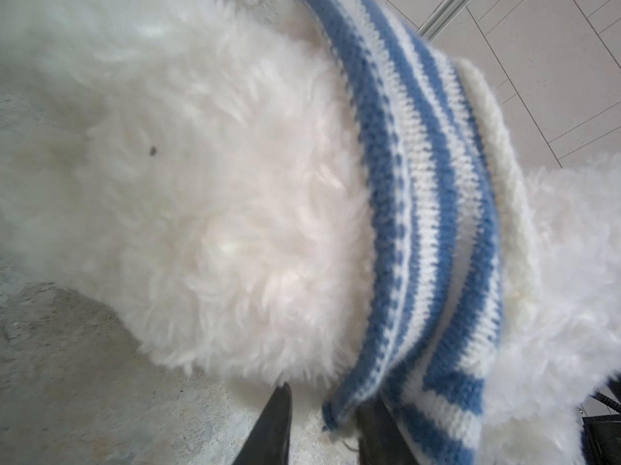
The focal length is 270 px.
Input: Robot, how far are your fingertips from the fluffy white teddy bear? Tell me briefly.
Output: roughly 7.5 cm
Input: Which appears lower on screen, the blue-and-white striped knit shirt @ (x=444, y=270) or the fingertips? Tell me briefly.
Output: The fingertips are lower in the shot.
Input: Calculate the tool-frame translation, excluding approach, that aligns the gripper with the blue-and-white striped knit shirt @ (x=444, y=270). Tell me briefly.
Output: 3.1 cm right and 5.2 cm up in the gripper's frame.
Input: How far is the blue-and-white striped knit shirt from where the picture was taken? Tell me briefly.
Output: Its depth is about 6.7 cm.
